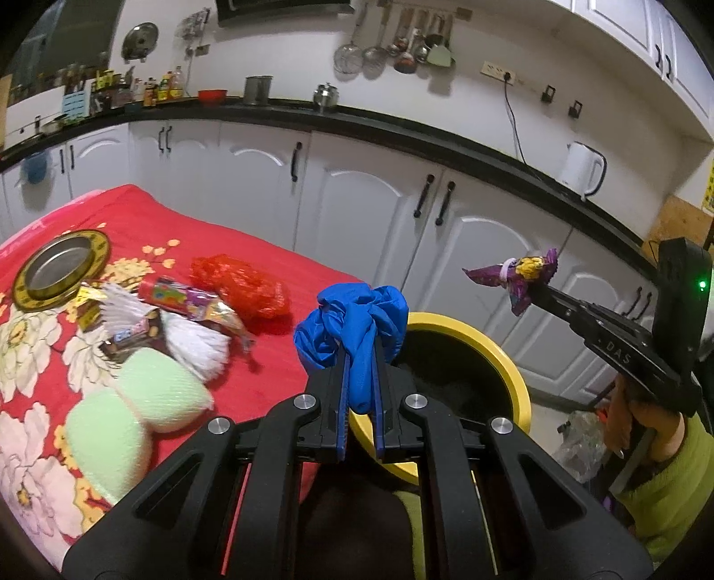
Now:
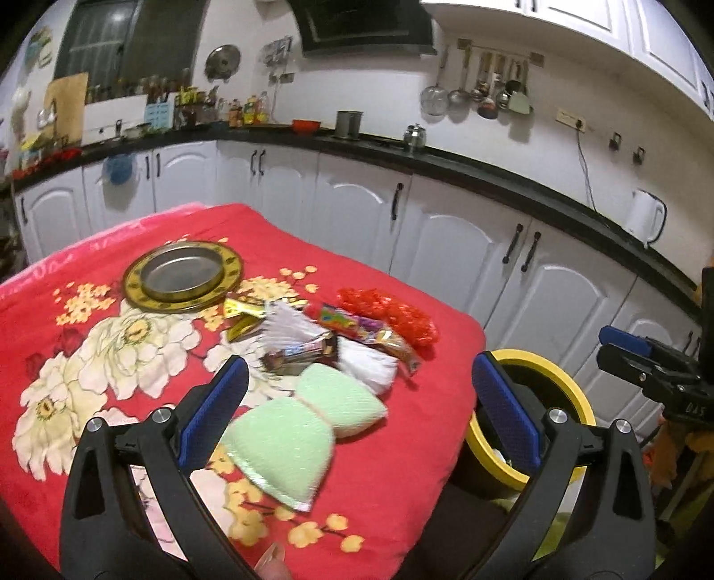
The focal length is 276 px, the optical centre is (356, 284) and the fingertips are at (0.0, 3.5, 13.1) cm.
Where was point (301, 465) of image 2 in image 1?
[112, 462]
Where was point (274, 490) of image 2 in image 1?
[101, 488]
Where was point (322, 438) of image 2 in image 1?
[132, 434]
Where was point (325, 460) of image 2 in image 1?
[134, 459]
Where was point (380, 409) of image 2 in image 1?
[201, 400]
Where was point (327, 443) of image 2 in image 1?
[137, 439]
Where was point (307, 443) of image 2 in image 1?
[119, 439]
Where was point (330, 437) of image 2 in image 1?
[140, 433]
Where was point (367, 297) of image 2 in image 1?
[209, 266]
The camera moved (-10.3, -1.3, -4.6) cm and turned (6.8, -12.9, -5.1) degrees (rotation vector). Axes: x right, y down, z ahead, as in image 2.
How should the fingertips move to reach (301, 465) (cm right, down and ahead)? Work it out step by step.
Match in image 1: (112, 462)
Lens distortion: too large to triangulate
Depth ~ 15.7 cm
Right of the camera ~ -3.8 cm
Down from the camera ~ 12.5 cm
From the fingertips = (right, down, depth) - fingertips = (-3.8, 12.5, 15.7) - (0.0, 3.5, 13.1) = (-3.8, 9.0, 2.6) cm
If I closed now, would that point be between the fingertips? no
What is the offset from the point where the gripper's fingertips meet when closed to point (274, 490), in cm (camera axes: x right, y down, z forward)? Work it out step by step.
Match in image 1: (101, 488)
Lens distortion: too large to triangulate
Depth ~ 14.4 cm
Right of the camera ~ -5.7 cm
Down from the camera ~ 14.3 cm
From the fingertips = (right, down, depth) - fingertips = (-5.7, 14.3, 14.4) - (0.0, 3.5, 13.1) = (-5.7, 10.8, 1.3) cm
If I closed now, would that point be between the fingertips? no
